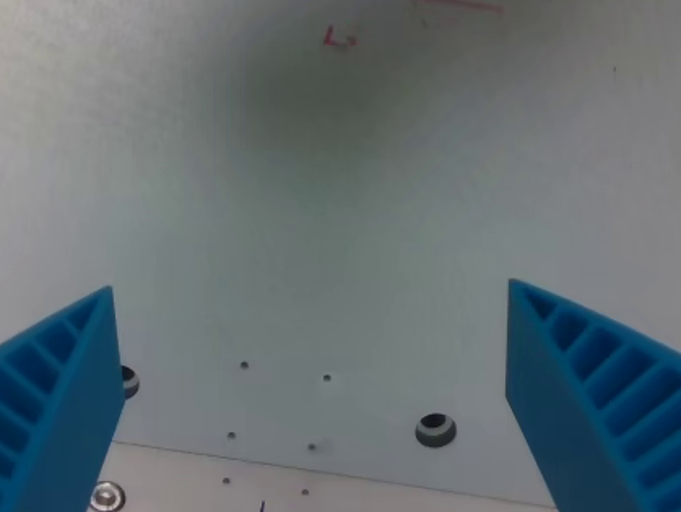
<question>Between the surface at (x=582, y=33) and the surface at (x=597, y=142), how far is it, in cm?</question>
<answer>Approximately 4.2 cm</answer>
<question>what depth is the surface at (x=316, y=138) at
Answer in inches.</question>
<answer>Approximately 14.7 in</answer>
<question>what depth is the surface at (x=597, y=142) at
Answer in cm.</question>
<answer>Approximately 37.7 cm</answer>
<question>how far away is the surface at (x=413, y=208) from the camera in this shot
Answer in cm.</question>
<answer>Approximately 38.5 cm</answer>
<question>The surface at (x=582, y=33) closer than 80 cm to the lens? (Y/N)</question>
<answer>Y</answer>
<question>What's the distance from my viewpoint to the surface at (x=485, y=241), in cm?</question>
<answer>Approximately 39.0 cm</answer>
